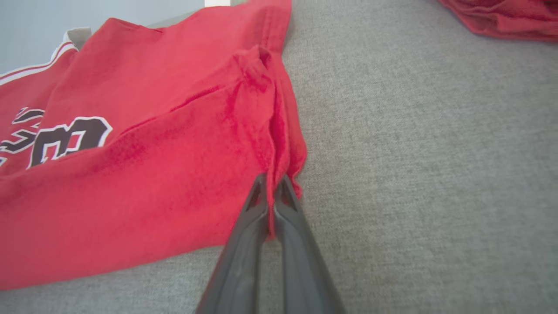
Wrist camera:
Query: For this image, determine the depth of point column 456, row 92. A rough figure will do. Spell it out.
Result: Four inches.
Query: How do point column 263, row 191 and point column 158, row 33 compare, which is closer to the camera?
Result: Point column 263, row 191.
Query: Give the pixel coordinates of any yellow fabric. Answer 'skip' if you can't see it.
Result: skip
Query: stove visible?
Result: No.
